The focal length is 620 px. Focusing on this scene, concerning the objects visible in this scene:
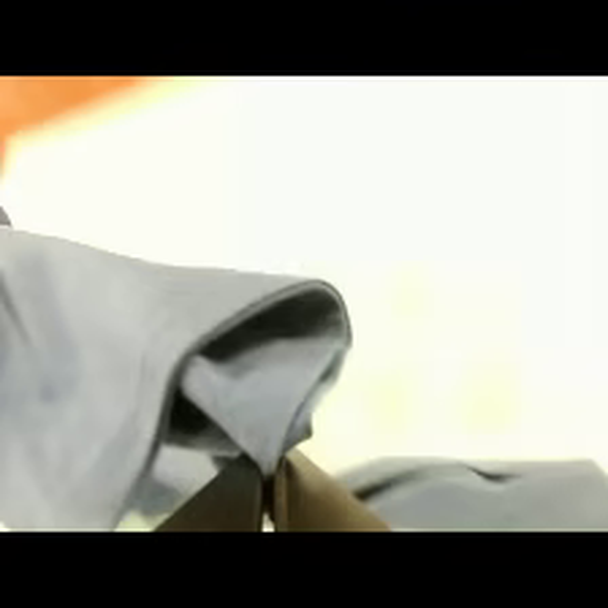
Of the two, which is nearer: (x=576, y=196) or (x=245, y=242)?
(x=576, y=196)

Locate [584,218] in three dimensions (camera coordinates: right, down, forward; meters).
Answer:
(0.217, -0.081, 0.423)

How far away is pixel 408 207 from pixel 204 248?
0.22m

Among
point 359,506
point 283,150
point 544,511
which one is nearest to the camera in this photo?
point 359,506

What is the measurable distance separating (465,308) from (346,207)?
0.463 ft

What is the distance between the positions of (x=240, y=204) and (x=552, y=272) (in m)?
0.30

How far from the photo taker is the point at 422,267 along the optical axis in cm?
48.9

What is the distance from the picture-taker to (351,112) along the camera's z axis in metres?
0.55

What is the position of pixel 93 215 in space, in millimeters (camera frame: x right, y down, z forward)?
(-199, -143, 726)

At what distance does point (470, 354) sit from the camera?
0.46 meters

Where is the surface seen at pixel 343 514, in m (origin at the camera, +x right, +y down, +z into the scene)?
(0.018, 0.039, 0.139)

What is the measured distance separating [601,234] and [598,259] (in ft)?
0.05

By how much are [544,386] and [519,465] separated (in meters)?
0.06

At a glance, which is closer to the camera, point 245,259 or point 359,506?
point 359,506

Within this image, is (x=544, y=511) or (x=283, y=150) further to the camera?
(x=283, y=150)

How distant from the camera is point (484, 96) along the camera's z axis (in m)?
0.48

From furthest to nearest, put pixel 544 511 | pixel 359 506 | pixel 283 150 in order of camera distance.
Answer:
pixel 283 150, pixel 544 511, pixel 359 506

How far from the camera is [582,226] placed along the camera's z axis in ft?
1.39

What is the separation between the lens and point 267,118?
607mm

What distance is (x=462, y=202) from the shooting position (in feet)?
1.55

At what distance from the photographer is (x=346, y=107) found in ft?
1.83

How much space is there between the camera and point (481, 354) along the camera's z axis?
457 millimetres

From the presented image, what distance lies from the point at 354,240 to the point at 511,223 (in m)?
0.13
